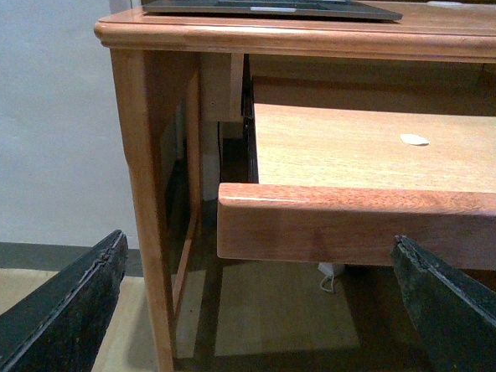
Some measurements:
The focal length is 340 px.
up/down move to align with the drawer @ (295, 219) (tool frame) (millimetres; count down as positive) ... 49
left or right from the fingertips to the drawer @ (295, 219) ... right
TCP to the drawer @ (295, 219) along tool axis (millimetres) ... 77
